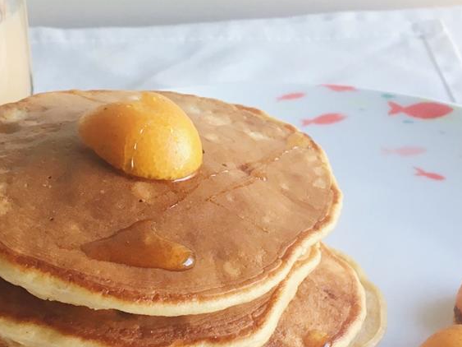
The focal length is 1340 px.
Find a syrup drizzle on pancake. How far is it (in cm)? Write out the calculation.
Pixel: (140, 248)
Opposite edges: (81, 246), (194, 255)
Apparent size = sqrt((194 - 81)**2 + (255 - 246)**2) = 113 px
Physical size ~ 2.7 cm
Depth = focal length * physical size / apparent size = 1340 * 2.7 / 113 = 32.0 cm
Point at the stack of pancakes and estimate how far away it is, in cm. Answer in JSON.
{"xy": [138, 279], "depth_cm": 31.0}
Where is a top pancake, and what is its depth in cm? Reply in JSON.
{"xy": [89, 201], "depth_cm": 32.6}
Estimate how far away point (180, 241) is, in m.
0.32
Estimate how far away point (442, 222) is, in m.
0.39
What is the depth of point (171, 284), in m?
0.31
